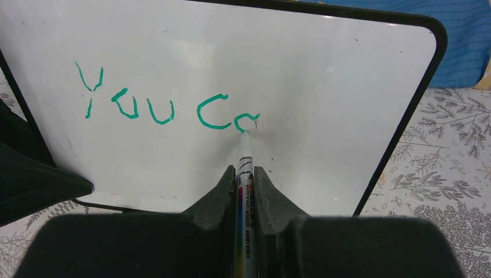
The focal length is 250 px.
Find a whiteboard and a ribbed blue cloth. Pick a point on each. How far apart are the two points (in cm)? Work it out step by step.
Whiteboard: at (212, 61), depth: about 16.4 cm
Ribbed blue cloth: at (464, 14), depth: about 34.9 cm
Offset across the image: about 35.1 cm
Depth offset = 34.9 - 16.4 = 18.5 cm
Distance = sqrt(offset across the image^2 + depth offset^2) = sqrt(35.1^2 + 18.5^2) = 39.7 cm
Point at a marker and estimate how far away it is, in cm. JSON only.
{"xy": [244, 266], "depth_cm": 8.5}
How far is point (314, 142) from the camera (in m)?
0.193
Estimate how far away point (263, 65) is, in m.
0.162
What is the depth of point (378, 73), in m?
0.158
